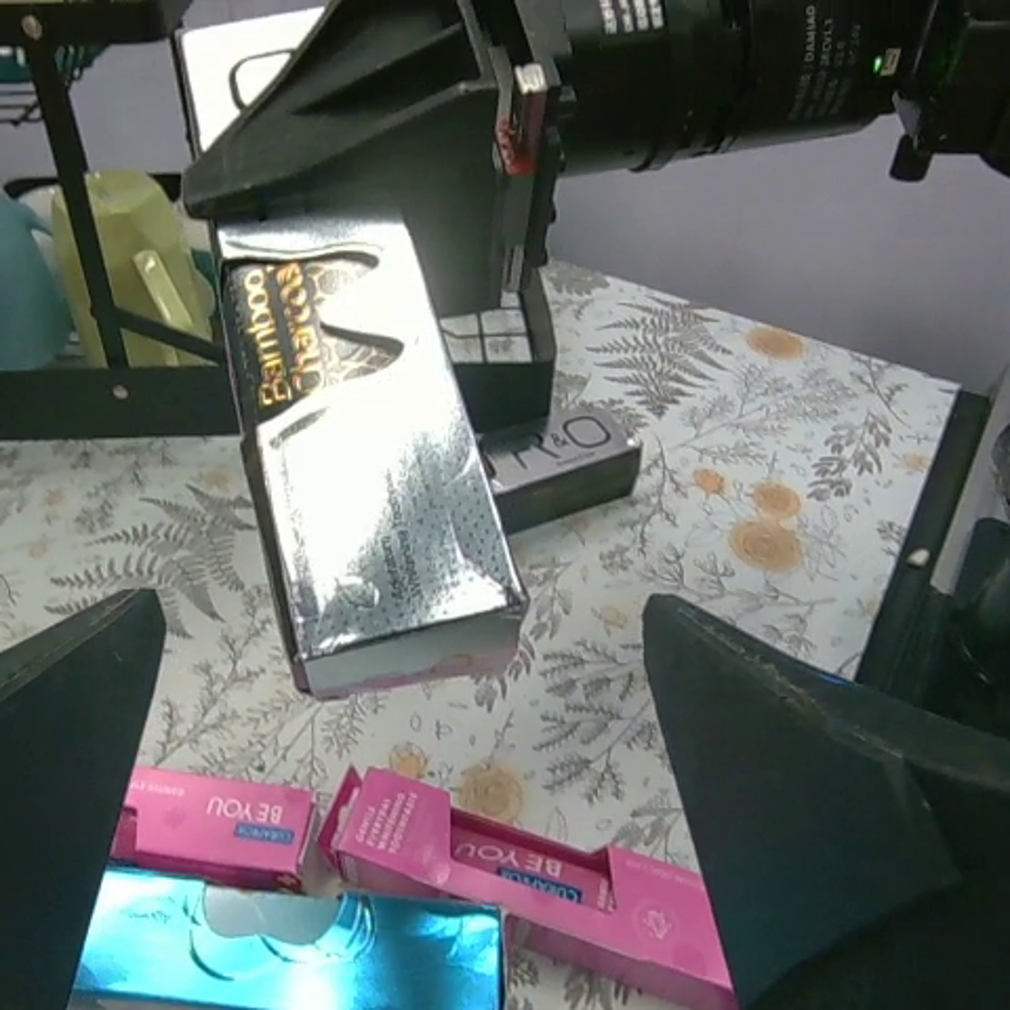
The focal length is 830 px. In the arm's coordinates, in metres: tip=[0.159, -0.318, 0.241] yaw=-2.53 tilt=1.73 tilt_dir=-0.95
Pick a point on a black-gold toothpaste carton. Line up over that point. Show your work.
Black-gold toothpaste carton: at (394, 577)
Going straight down, the gripper lands at: (400, 647)
Gap right in the image ≈ -0.001 m
Gap up in the image ≈ 0.013 m
Image right, in the arm's axes = (cos(yaw), sin(yaw)) = (cos(-2.53), sin(-2.53)) = (-0.819, -0.574)
Image up, in the arm's axes = (-sin(yaw), cos(yaw)) = (0.574, -0.819)
Move = gap right × image right + gap up × image up = -0.001 × (-0.819, -0.574) + 0.013 × (0.574, -0.819) = (0.008, -0.010) m
New position = tip + move = (0.159, -0.318) + (0.008, -0.010) = (0.167, -0.328) m
Distance to move = √(0.008² + (-0.010)²) = 0.013 m
Lined up already (within 0.02 m)? 0.013 < 0.02, so yes
